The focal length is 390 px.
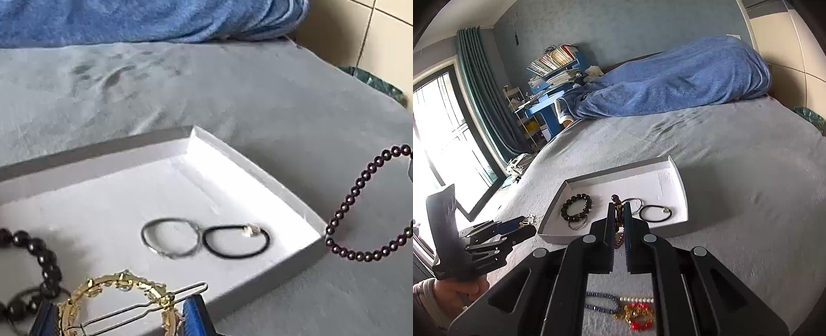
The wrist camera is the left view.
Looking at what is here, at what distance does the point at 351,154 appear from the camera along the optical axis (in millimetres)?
538

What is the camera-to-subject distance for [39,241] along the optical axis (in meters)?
0.259

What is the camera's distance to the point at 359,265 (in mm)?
336

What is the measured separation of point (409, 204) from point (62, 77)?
0.529m

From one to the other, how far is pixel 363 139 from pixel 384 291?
34.0cm

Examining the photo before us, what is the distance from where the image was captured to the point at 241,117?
0.564 m

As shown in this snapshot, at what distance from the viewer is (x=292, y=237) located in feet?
1.107

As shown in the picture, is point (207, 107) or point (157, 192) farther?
point (207, 107)

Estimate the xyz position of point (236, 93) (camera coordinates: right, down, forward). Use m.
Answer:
(0.053, -0.125, 0.647)

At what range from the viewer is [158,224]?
32.1 centimetres

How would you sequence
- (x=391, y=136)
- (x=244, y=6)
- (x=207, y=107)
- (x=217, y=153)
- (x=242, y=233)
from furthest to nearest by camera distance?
(x=244, y=6) > (x=391, y=136) > (x=207, y=107) > (x=217, y=153) > (x=242, y=233)

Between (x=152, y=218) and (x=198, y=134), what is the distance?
0.400 feet

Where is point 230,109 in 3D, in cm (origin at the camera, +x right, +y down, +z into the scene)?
(3.8, -8.6, 57.7)

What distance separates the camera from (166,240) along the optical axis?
30.6 cm

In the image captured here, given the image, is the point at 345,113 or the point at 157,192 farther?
the point at 345,113

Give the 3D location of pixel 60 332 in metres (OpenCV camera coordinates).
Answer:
(-0.044, 0.050, 0.105)

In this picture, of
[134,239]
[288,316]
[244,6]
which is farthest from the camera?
[244,6]

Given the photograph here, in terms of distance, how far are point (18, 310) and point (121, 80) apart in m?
0.446

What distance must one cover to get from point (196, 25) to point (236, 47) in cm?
11.1

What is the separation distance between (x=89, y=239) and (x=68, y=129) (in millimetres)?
188

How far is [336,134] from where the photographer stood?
59.2 cm

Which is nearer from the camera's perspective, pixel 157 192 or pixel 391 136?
pixel 157 192

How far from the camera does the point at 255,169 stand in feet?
1.211
